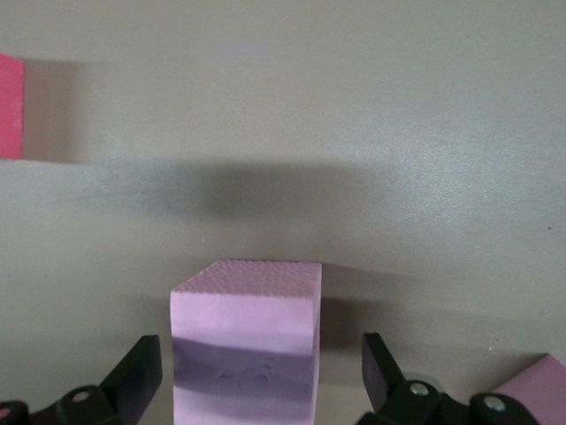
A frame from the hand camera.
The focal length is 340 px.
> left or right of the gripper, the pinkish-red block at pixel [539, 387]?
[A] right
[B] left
[A]
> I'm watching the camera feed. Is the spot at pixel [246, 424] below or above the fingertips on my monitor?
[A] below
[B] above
[A]
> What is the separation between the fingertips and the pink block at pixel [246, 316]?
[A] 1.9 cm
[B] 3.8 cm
[B]
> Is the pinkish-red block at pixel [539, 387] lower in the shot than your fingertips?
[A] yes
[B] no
[A]
